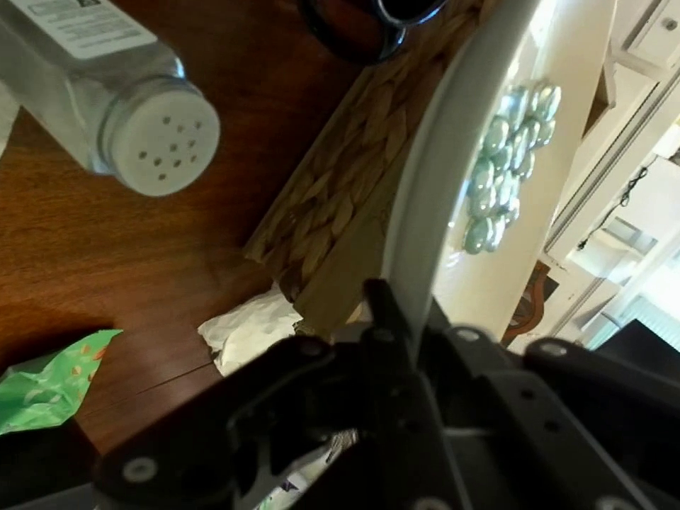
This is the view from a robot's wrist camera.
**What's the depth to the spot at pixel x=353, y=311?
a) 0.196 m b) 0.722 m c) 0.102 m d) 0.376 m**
d) 0.376 m

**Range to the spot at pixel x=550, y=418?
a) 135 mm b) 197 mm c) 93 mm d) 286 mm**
c) 93 mm

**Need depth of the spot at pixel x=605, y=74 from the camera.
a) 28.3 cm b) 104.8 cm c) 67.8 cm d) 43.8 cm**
d) 43.8 cm

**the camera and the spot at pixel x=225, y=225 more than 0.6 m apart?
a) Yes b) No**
b) No

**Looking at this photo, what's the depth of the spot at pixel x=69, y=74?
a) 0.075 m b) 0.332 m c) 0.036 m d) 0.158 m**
d) 0.158 m

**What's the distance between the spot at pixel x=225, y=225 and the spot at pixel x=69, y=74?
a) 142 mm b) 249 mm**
b) 249 mm

